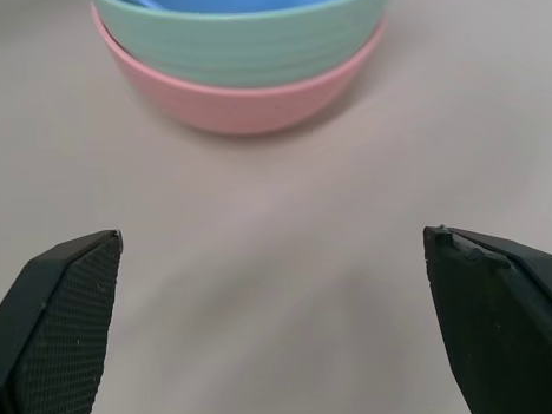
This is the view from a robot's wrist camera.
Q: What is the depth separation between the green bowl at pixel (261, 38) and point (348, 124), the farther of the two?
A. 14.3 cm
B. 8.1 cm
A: B.
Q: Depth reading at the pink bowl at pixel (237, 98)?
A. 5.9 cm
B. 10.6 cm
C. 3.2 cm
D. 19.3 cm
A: D.
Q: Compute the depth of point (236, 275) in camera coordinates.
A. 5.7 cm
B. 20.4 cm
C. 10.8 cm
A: B.
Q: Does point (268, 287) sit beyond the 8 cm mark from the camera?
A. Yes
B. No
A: A.
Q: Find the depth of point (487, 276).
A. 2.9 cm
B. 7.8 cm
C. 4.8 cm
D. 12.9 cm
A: B.
